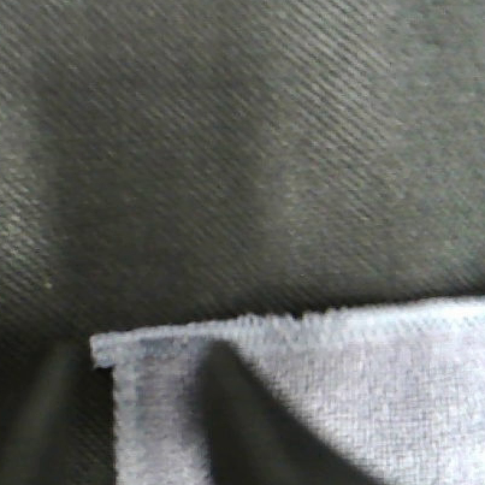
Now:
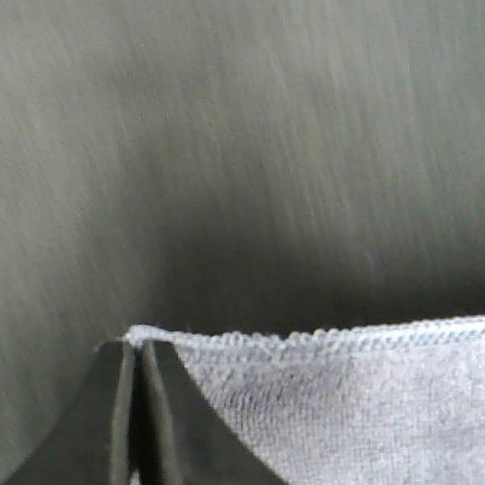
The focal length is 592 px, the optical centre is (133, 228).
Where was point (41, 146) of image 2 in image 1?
out of view
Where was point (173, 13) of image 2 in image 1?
out of view
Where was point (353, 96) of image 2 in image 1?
out of view
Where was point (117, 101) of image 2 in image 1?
out of view
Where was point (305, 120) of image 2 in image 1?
out of view
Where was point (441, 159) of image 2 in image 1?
out of view
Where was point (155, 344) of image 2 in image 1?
on the gripper
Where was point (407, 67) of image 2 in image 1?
out of view
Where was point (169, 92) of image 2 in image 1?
out of view
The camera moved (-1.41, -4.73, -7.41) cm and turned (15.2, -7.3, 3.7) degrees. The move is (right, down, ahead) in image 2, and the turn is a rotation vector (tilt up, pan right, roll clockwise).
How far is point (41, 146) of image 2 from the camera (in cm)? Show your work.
In image 1: out of view, so can't triangulate
Depth ≈ 21.8 cm
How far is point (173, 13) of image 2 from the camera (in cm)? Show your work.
In image 1: out of view, so can't triangulate
Depth ≈ 22.7 cm
